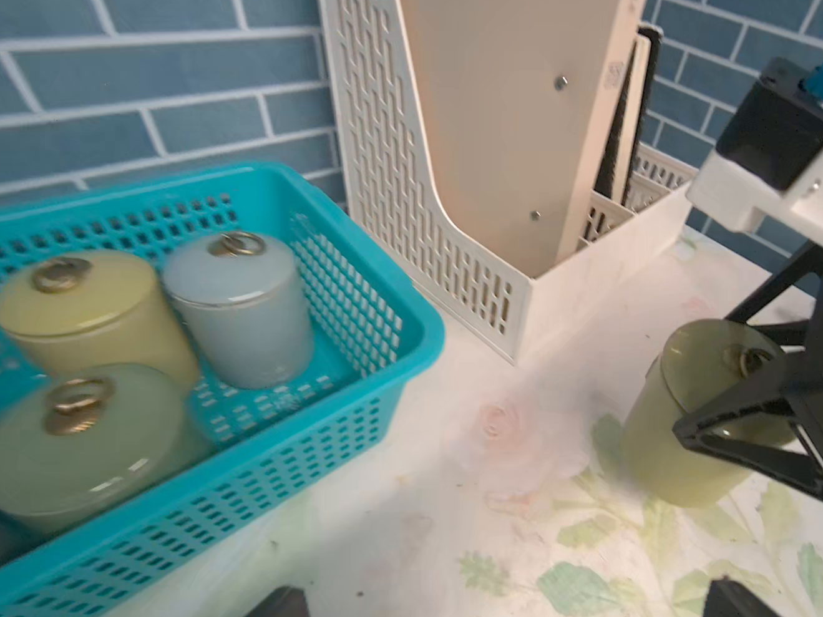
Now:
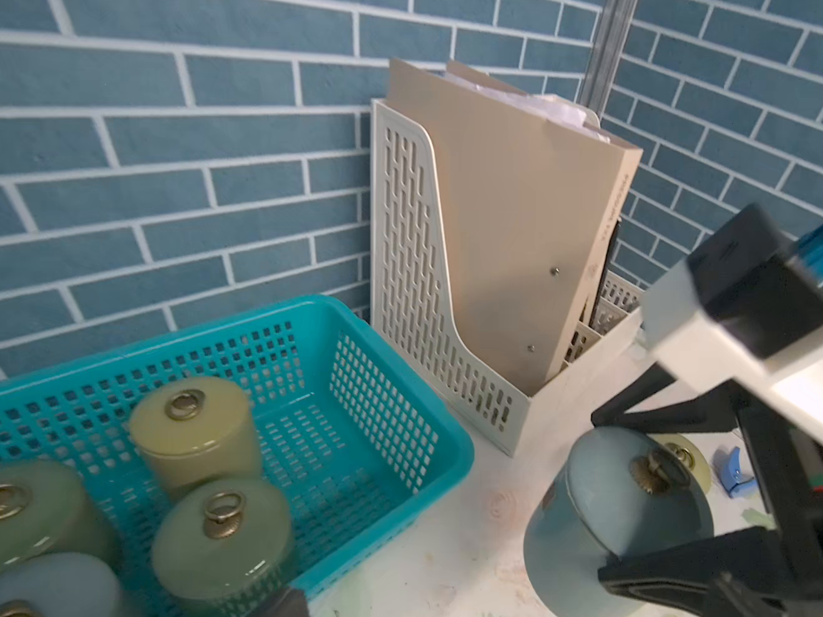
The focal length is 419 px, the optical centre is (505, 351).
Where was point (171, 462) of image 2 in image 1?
[43, 348]
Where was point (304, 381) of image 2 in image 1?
hidden
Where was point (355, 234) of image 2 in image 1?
[319, 97]
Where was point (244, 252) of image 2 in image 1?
[170, 110]
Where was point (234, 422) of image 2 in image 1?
[131, 300]
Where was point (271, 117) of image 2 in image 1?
out of view
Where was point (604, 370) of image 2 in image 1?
[641, 271]
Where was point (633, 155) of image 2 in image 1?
out of view
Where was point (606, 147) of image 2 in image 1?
out of view
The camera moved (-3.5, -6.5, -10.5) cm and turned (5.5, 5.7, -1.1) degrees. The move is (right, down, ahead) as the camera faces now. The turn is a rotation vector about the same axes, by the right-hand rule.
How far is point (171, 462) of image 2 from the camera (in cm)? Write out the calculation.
Match in image 1: (43, 348)
Lens distortion: small, but non-square pixels can throw off triangulation
Estimated depth ≈ 31.8 cm
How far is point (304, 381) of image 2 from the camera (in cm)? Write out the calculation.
Match in image 1: hidden, so can't triangulate
Estimated depth ≈ 47.4 cm
